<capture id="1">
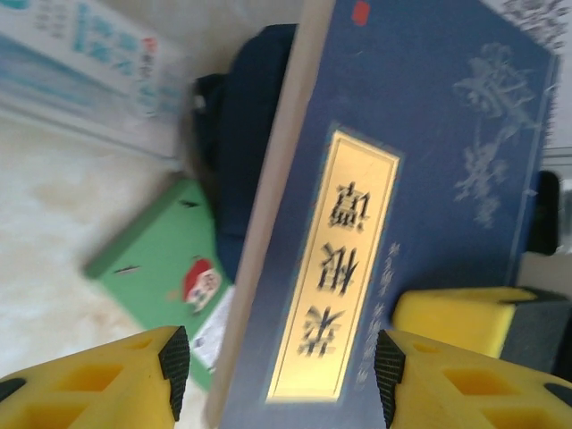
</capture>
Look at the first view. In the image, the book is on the right.
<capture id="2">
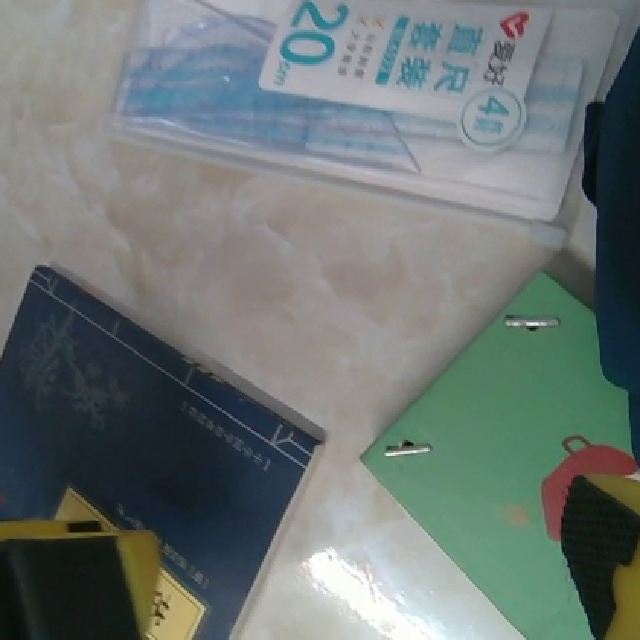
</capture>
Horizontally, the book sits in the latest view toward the left.
